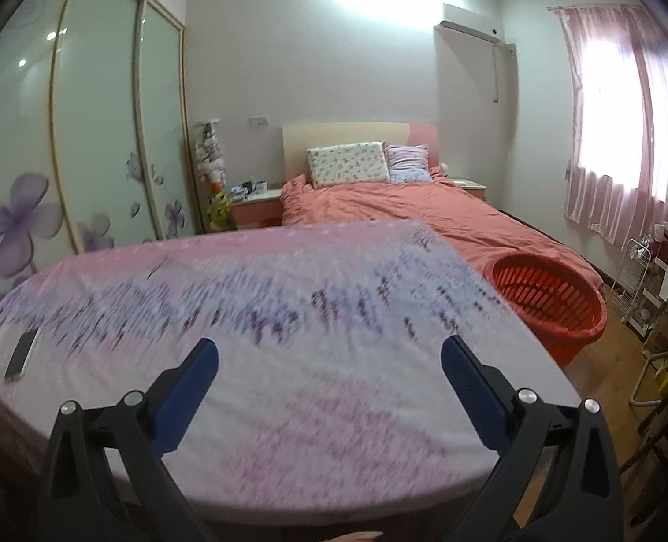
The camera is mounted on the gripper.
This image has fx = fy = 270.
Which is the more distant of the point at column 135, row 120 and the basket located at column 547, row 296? point at column 135, row 120
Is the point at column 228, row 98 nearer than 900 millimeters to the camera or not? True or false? false
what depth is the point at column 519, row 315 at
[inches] 12.6
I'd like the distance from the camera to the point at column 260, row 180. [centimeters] 227.7
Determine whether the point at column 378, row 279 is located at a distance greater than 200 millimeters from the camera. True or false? true
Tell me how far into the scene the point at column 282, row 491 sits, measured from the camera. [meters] 0.149
